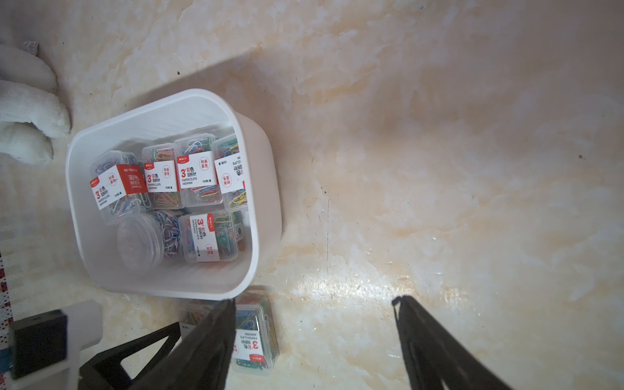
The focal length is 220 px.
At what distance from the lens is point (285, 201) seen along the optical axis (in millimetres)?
232

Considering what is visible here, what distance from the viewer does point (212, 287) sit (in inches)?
7.59

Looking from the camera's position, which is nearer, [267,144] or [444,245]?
[444,245]

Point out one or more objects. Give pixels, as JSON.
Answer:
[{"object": "round clear tub", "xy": [140, 241]}]

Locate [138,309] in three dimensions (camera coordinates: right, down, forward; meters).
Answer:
(-0.270, 0.168, 0.335)

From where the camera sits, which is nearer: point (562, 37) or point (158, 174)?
point (562, 37)

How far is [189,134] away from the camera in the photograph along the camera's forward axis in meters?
0.243

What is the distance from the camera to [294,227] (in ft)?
0.757

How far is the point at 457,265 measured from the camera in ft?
0.601

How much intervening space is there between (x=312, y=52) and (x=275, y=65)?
40mm

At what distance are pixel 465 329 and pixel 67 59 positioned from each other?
1.996 ft

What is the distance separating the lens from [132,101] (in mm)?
297

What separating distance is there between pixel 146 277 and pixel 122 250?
4.3cm

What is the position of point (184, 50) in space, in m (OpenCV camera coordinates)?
(-0.154, -0.157, 0.259)

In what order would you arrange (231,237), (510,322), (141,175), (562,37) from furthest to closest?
1. (141,175)
2. (231,237)
3. (510,322)
4. (562,37)

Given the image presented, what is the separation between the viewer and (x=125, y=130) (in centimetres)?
22.4

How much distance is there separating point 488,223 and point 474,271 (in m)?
0.038

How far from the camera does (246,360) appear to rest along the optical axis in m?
0.237
